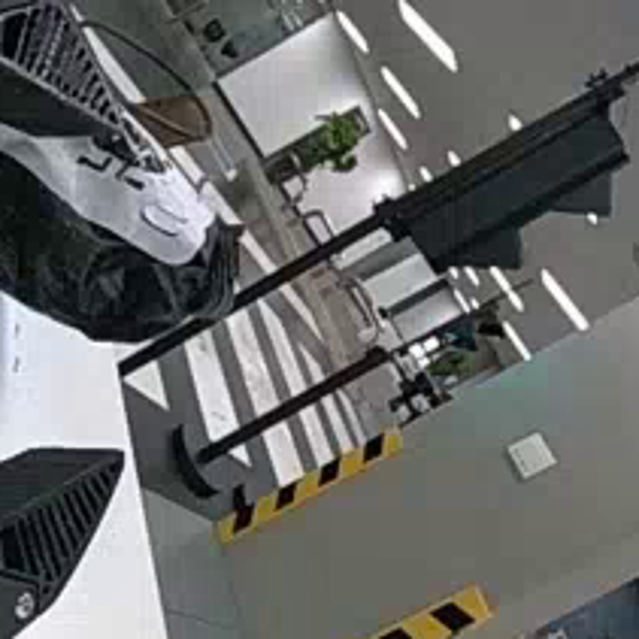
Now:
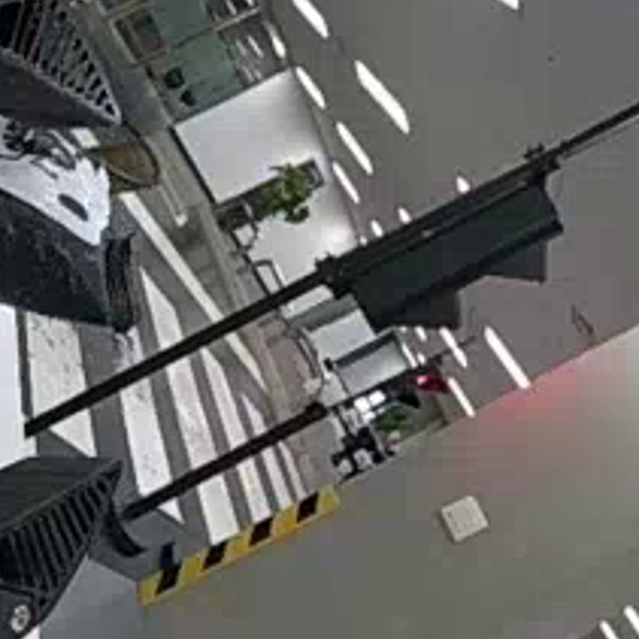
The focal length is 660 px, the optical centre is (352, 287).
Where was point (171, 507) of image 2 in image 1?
[239, 452]
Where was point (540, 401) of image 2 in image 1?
[600, 343]
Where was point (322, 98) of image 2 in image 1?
[365, 42]
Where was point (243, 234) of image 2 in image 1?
[292, 186]
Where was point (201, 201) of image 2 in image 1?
[248, 155]
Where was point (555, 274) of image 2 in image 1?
[619, 207]
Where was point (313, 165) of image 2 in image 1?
[358, 112]
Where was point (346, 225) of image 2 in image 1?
[395, 172]
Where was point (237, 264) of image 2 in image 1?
[287, 217]
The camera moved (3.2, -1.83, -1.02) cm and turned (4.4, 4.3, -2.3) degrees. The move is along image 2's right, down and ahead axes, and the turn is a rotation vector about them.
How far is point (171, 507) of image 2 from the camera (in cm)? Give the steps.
Match in image 1: (239, 452)
Lens distortion: small
Without the rotation = (239, 452) rotated by (-4.4, -4.3, 2.3) degrees = (176, 504)
Disparity in x = 176 − 171 = 5 px, too small to triangulate
Depth by eye ≈ 309.3 cm
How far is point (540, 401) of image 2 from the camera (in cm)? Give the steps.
Match in image 1: (600, 343)
Lens distortion: small
Without the rotation = (600, 343) rotated by (-4.4, -4.3, 2.3) degrees = (544, 401)
Disparity in x = 544 − 540 = 4 px, too small to triangulate
Depth by eye ≈ 242.8 cm
